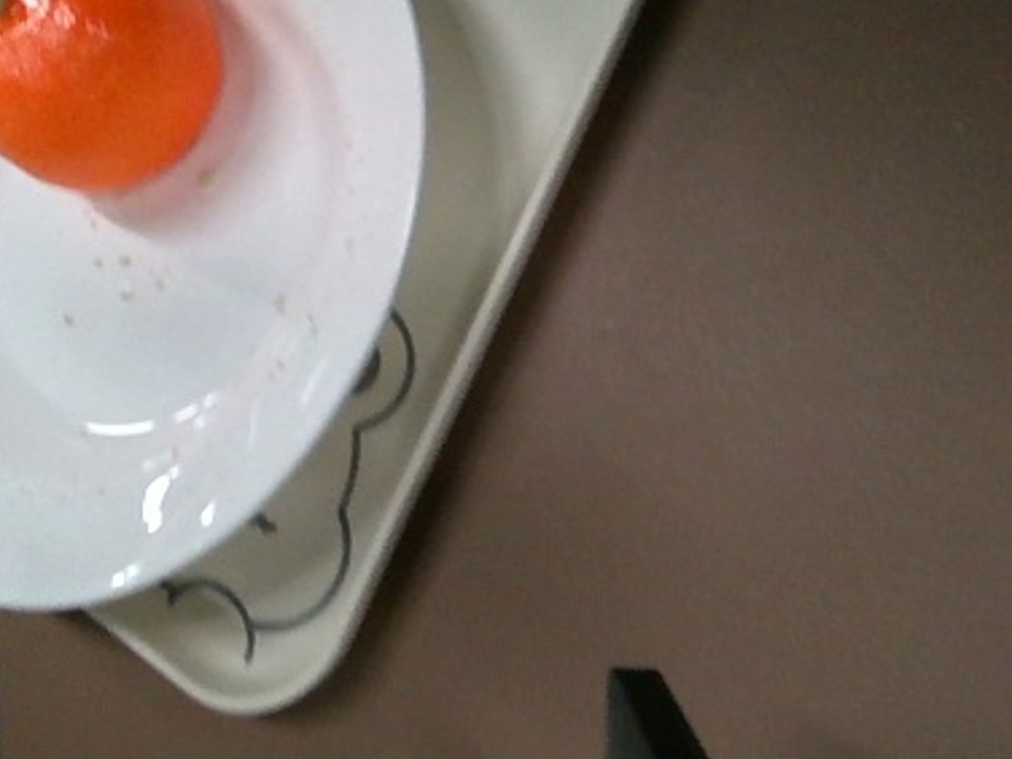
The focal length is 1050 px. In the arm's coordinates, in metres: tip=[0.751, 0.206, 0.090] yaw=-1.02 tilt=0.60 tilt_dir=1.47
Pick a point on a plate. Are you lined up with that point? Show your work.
Plate: at (157, 388)
Spot straight below the gripper: (505, 646)
Gap right in the image ≈ -0.097 m
Gap up in the image ≈ 0.066 m
Image right, in the arm's axes = (cos(yaw), sin(yaw)) = (cos(-1.02), sin(-1.02)) = (0.523, -0.852)
Image up, in the arm's axes = (-sin(yaw), cos(yaw)) = (0.852, 0.523)
Move = gap right · image right + gap up · image up = -0.097 · (0.523, -0.852) + 0.066 · (0.852, 0.523) = (0.006, 0.117) m
Target = tip + move = (0.751, 0.206) + (0.006, 0.117) = (0.757, 0.323) m
Length of the move = √(0.006² + 0.117²) = 0.117 m
Lined up (within 0.02 m)? 0.117 ≥ 0.02, so no
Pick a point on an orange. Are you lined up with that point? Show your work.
Orange: at (84, 52)
Spot straight below the gripper: (505, 646)
Gap right in the image ≈ -0.082 m
Gap up in the image ≈ 0.142 m
Image right, in the arm's axes = (cos(yaw), sin(yaw)) = (cos(-1.02), sin(-1.02)) = (0.523, -0.852)
Image up, in the arm's axes = (-sin(yaw), cos(yaw)) = (0.852, 0.523)
Move = gap right · image right + gap up · image up = -0.082 · (0.523, -0.852) + 0.142 · (0.852, 0.523) = (0.078, 0.144) m
Target = tip + move = (0.751, 0.206) + (0.078, 0.144) = (0.829, 0.350) m
Length of the move = √(0.078² + 0.144²) = 0.164 m
Lined up (within 0.02 m)? 0.164 ≥ 0.02, so no
